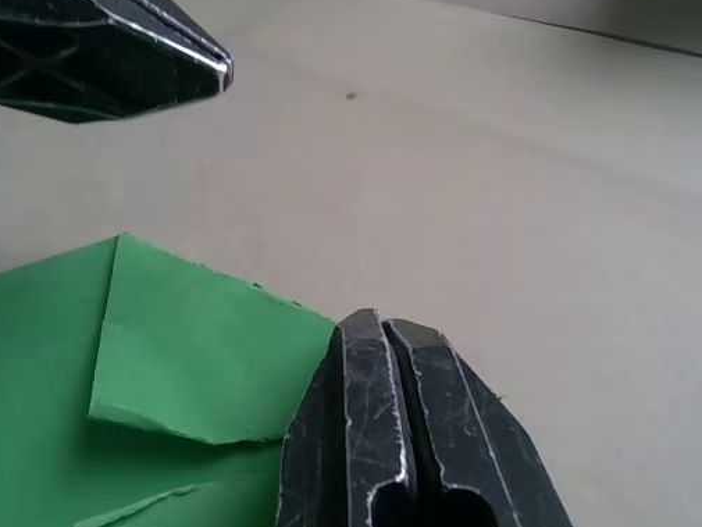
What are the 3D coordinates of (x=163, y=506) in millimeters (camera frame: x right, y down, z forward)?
(-30, 39, 87)

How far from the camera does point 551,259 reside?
0.120 m

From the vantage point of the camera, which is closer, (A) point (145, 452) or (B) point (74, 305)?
(A) point (145, 452)

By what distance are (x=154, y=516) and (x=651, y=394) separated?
3.48 inches

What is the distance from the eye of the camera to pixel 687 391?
0.098m

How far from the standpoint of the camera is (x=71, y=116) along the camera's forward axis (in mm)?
99

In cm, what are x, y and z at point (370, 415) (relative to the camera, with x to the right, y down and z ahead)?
(0.2, 1.8, 6.5)

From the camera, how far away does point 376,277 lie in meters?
0.122

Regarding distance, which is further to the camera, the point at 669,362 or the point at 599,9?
the point at 599,9

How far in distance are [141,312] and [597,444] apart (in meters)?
0.091

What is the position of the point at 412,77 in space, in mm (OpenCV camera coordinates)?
(20, -60, 174)

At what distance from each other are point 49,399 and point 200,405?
31 millimetres

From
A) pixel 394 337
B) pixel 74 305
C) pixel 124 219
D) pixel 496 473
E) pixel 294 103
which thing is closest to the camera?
pixel 496 473

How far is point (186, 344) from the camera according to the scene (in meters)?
0.107

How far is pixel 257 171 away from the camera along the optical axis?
150 mm

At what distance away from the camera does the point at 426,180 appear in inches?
5.56

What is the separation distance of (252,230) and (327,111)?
0.052 metres

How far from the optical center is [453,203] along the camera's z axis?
135 millimetres

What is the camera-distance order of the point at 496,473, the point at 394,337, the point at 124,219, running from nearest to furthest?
the point at 496,473, the point at 394,337, the point at 124,219

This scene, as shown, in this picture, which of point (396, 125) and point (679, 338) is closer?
point (679, 338)

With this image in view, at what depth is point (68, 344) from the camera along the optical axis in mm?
110

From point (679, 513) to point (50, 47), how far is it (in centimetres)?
12.6

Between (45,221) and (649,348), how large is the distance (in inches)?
5.90
